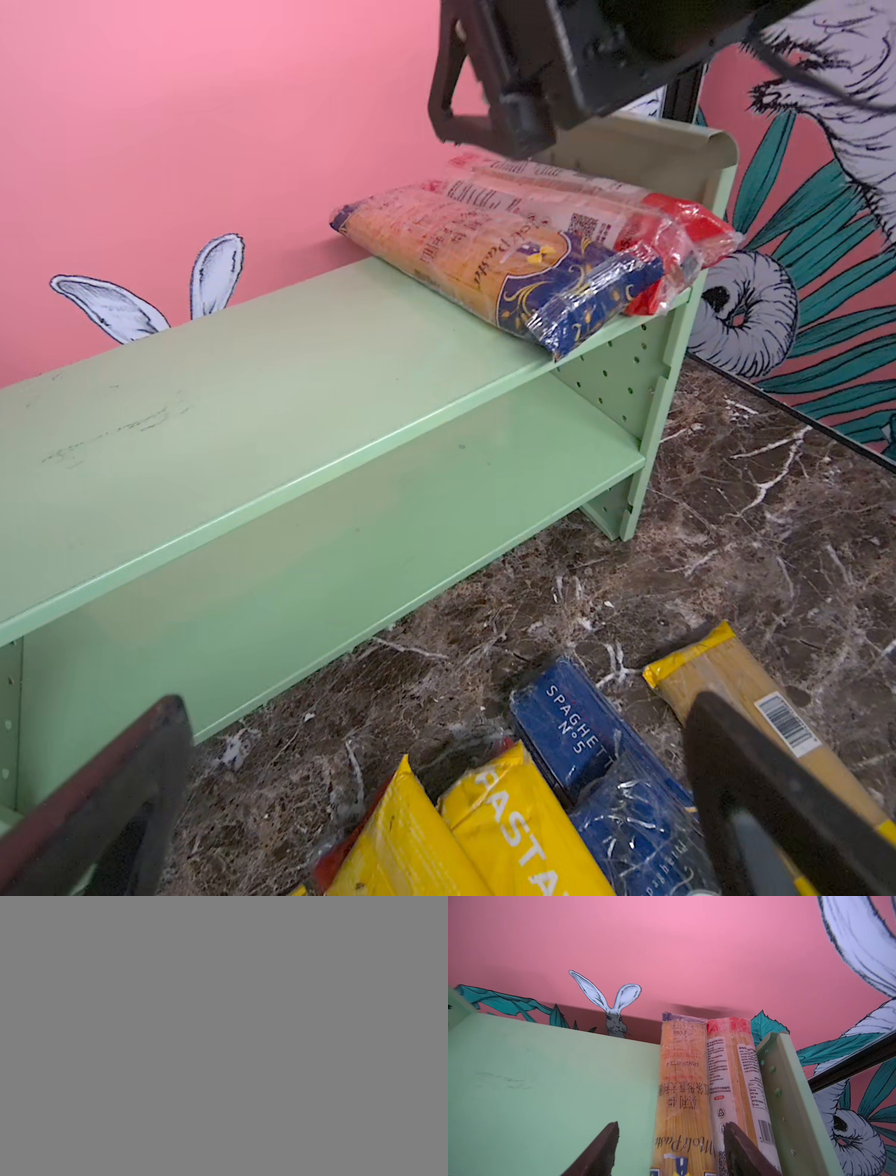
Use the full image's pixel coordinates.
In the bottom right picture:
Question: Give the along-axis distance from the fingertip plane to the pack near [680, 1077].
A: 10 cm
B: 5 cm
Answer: A

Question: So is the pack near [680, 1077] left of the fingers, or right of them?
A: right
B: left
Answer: A

